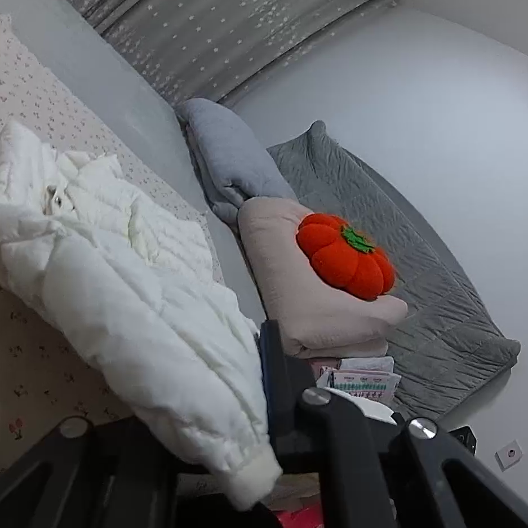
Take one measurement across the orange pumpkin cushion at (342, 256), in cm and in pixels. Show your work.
Actual size ≈ 35.6 cm
Edge pixels: (300, 223), (386, 291)
Size in the image = √((386 - 300)² + (291 - 223)²) = 110 px
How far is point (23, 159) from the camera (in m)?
0.236
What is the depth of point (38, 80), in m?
0.543
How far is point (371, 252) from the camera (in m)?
1.082
